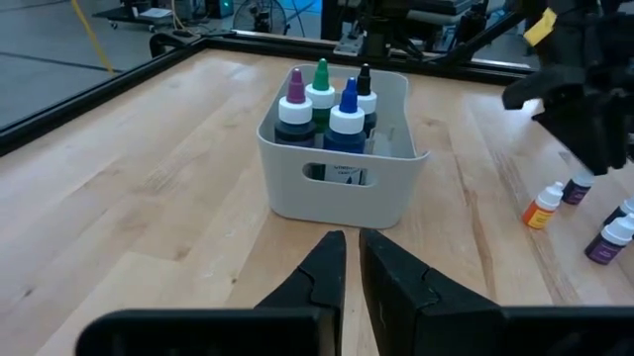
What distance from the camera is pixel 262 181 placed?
1.118 ft

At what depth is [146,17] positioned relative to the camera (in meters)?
3.85

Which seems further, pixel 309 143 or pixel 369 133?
pixel 369 133

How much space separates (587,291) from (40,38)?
15.208 feet

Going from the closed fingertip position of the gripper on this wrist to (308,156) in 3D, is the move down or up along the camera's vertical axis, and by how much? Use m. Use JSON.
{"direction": "up", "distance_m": 0.038}

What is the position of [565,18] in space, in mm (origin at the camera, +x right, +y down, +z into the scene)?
(228, -152, 295)

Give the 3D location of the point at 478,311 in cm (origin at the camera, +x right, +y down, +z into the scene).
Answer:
(2.0, 1.6, 4.0)

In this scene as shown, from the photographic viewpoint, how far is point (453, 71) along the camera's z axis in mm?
641

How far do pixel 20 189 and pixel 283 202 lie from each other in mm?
259

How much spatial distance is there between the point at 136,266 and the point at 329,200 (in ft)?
0.53

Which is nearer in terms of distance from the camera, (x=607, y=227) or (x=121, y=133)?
(x=607, y=227)

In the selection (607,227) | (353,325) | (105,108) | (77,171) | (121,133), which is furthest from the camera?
(105,108)

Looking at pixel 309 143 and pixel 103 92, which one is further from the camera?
pixel 103 92

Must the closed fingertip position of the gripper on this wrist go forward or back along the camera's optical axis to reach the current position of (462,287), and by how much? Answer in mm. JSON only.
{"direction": "back", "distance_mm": 45}

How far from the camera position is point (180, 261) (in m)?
0.25

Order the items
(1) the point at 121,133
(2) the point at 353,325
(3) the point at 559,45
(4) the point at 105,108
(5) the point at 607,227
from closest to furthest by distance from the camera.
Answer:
(2) the point at 353,325 < (5) the point at 607,227 < (3) the point at 559,45 < (1) the point at 121,133 < (4) the point at 105,108

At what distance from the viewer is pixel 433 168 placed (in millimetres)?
380

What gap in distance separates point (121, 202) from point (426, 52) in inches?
26.51

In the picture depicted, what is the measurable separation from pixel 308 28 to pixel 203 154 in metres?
3.36

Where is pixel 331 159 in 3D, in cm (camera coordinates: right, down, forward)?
(0.9, -1.7, 24.5)

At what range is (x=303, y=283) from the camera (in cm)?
6.7

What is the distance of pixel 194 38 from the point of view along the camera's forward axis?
68.7 cm

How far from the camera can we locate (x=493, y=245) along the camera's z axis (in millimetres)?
287

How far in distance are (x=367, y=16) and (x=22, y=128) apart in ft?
1.86

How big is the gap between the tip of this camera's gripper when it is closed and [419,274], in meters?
0.04

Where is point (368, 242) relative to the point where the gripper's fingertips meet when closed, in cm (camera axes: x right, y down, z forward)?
(0.4, -0.2, -1.8)

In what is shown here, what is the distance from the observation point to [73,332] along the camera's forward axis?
0.20 meters
